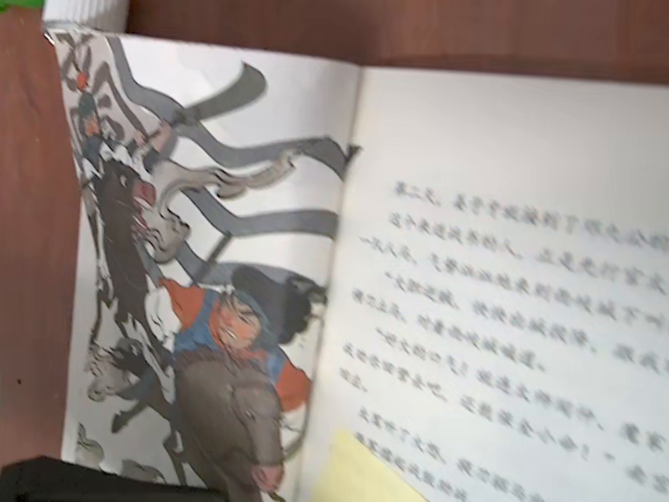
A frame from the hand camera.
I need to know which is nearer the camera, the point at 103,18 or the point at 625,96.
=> The closer one is the point at 625,96.
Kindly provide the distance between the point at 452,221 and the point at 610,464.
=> Just about 73 mm.
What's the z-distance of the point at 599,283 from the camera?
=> Estimated at 170 mm.
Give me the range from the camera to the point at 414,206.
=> Maybe 195 mm.
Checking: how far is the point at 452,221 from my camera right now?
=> It's 189 mm away.
